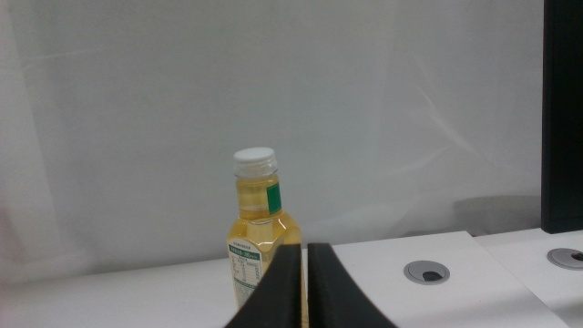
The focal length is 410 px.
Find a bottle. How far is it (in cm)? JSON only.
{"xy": [266, 229], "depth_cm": 36.2}
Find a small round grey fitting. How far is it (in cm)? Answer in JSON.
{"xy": [425, 272], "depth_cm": 52.0}
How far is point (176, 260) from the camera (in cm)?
61.8
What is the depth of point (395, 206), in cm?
64.4
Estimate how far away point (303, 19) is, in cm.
53.6
